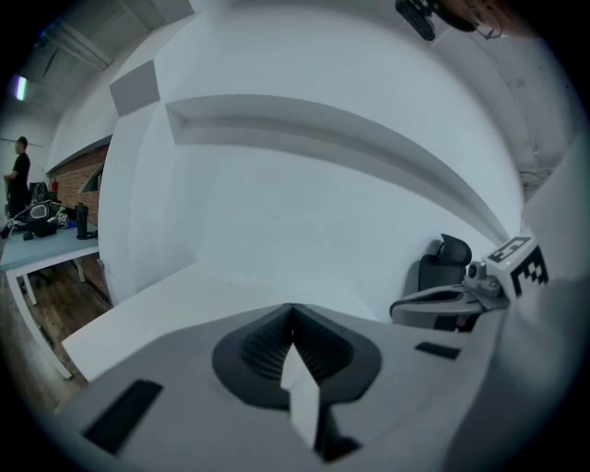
**depth of the surface at (241,188)
A. 3315 mm
B. 1825 mm
C. 553 mm
D. 1004 mm**
C. 553 mm

**How far back from the surface at (212,298) is the surface at (372,147) along the optical axis?
A. 167 mm
B. 103 mm**
A. 167 mm

**What's the depth of the surface at (292,140) in this frame?
A. 806 mm
B. 1222 mm
C. 531 mm
D. 1854 mm**
C. 531 mm

